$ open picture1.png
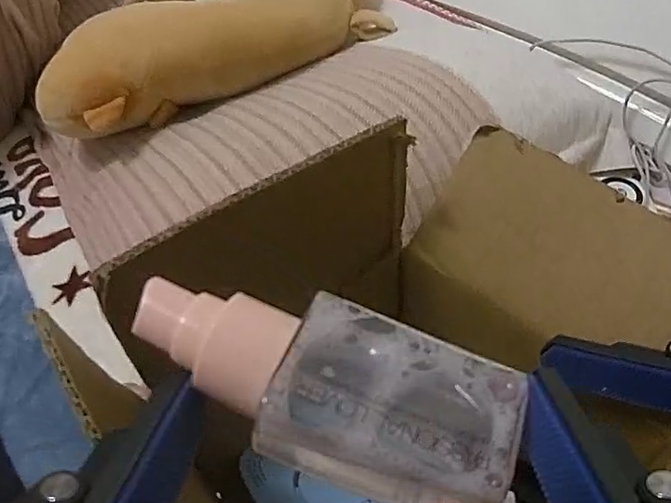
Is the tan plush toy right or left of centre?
left
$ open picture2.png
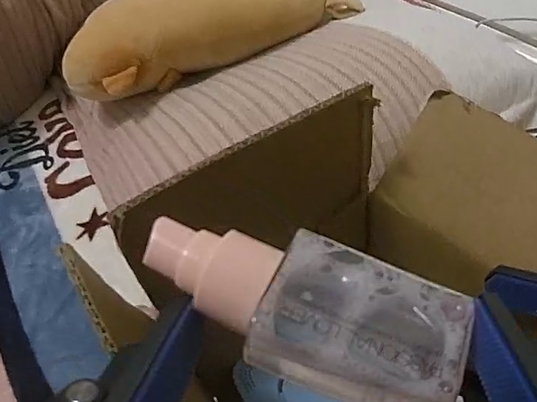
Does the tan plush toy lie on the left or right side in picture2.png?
left
